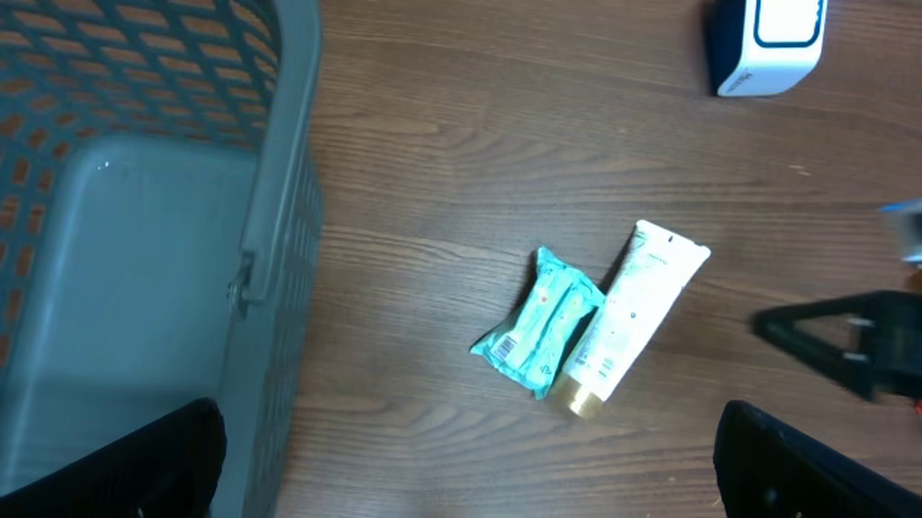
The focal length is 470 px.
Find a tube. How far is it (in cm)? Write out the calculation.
Pixel: (664, 259)
Endpoints: (582, 416), (675, 235)
Apparent size = √((675 - 582)² + (416 - 235)²) = 203 px
Physical size ≈ 20.1 cm
Distance = focal length × physical size / apparent size = 470 × 20.1 / 203 = 46.5 cm
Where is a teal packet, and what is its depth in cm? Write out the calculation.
Pixel: (520, 347)
Endpoints: (506, 376), (578, 269)
Apparent size = √((578 - 506)² + (376 - 269)²) = 129 px
Physical size ≈ 12.3 cm
Distance = focal length × physical size / apparent size = 470 × 12.3 / 129 = 44.8 cm
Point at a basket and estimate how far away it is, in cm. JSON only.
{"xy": [162, 192], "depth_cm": 45.0}
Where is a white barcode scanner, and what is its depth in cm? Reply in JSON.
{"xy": [764, 38], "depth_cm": 46.8}
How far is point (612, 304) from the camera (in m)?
0.451
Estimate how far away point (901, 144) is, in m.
0.545
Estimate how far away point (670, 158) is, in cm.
51.3
